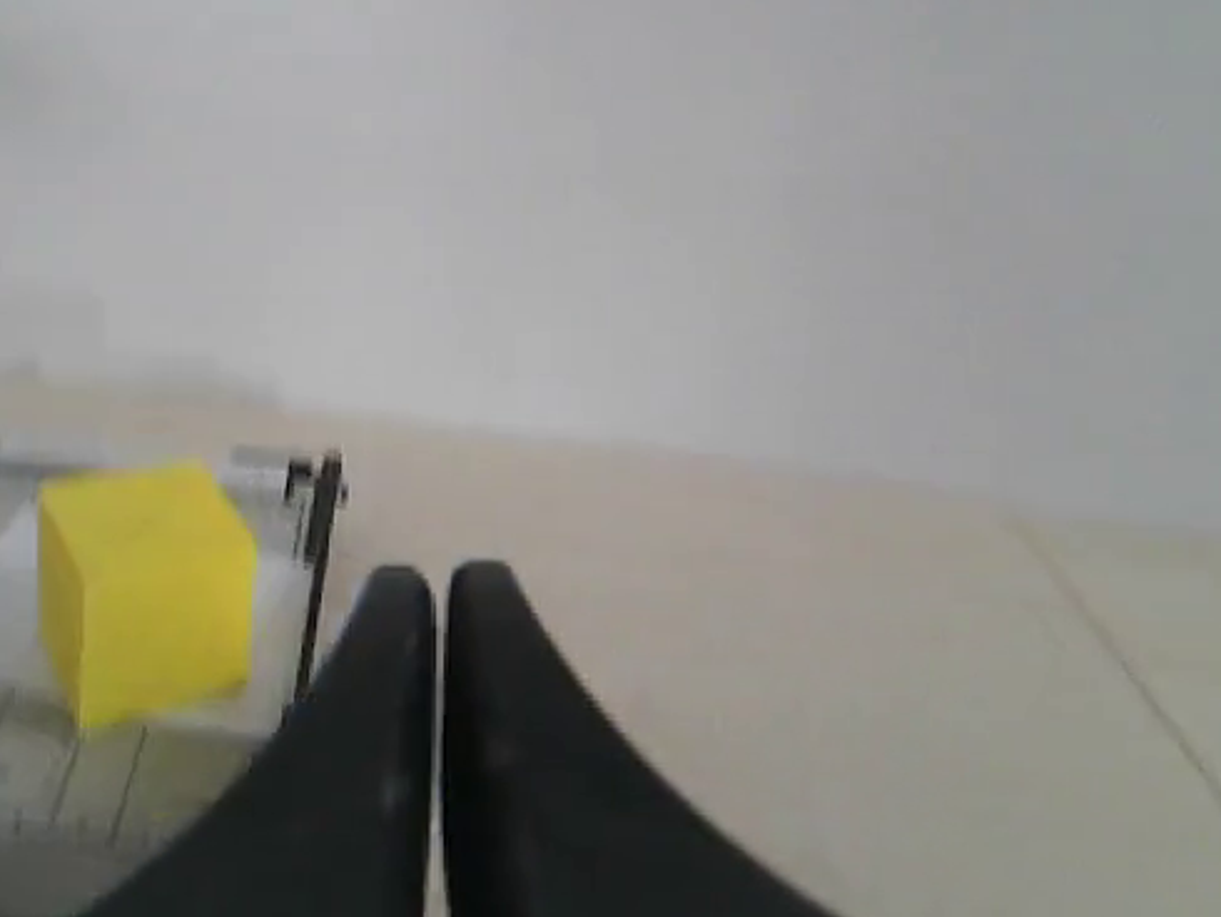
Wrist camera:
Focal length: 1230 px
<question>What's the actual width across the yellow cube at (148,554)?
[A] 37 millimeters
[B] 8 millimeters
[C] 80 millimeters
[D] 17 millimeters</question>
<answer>C</answer>
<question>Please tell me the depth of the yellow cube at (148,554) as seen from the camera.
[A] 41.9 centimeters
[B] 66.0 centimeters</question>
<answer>A</answer>
